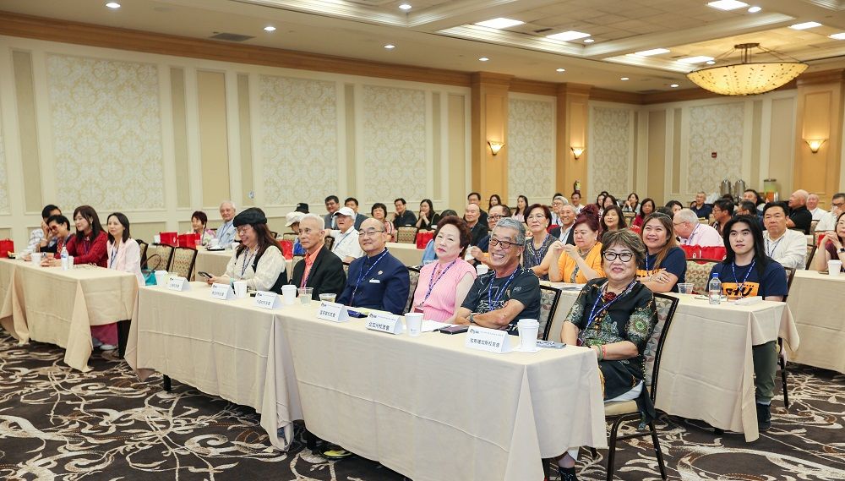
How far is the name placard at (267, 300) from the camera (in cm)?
395.1
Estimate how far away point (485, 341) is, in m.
2.828
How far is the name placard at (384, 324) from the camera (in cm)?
322.7
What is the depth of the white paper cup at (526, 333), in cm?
282.4
